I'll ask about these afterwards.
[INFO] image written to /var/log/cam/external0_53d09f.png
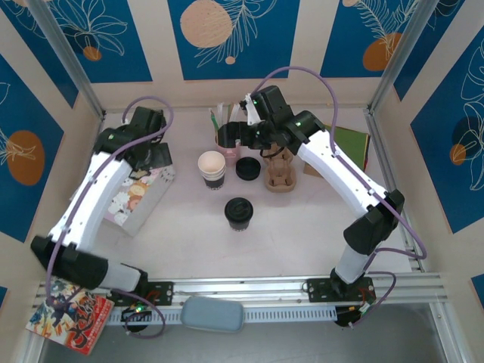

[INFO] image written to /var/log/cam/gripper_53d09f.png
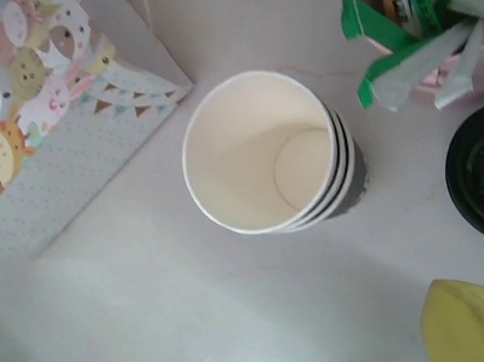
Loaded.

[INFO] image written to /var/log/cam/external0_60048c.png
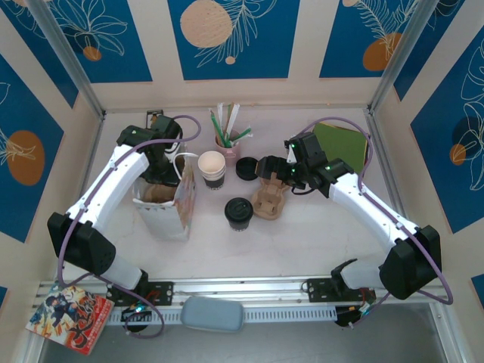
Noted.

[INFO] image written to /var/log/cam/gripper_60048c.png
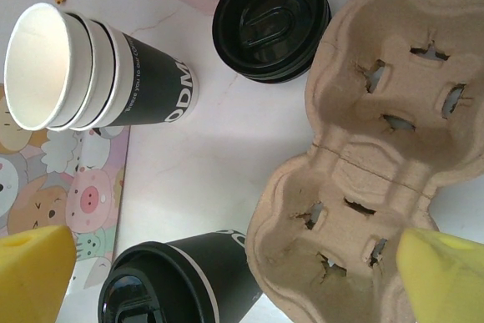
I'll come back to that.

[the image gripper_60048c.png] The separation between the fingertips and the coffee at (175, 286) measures 115 mm.
